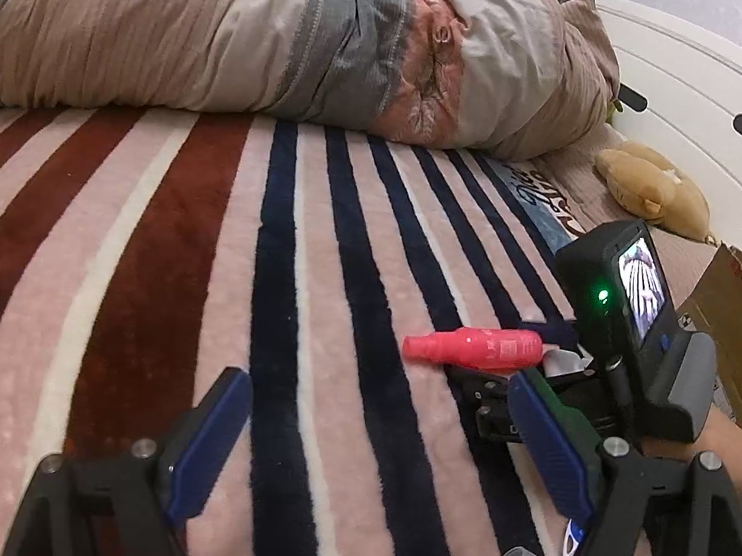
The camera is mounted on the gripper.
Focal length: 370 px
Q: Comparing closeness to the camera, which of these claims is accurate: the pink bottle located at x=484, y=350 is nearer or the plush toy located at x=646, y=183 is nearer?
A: The pink bottle is nearer.
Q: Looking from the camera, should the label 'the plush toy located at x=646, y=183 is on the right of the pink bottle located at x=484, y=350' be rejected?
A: No.
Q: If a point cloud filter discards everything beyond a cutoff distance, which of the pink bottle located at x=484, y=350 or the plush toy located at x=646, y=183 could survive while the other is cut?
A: The pink bottle.
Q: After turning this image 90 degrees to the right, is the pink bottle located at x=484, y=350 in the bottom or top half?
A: Bottom.
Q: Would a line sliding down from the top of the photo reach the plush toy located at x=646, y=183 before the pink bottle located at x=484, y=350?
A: Yes.
